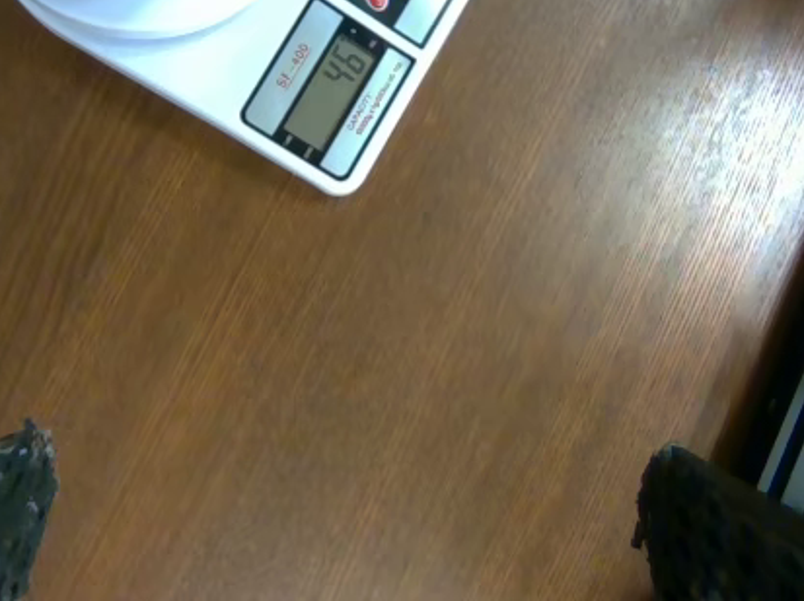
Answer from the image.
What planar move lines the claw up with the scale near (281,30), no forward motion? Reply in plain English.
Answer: Just 3.4cm left and 3.7cm up.
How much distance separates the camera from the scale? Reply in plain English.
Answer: About 28.2cm.
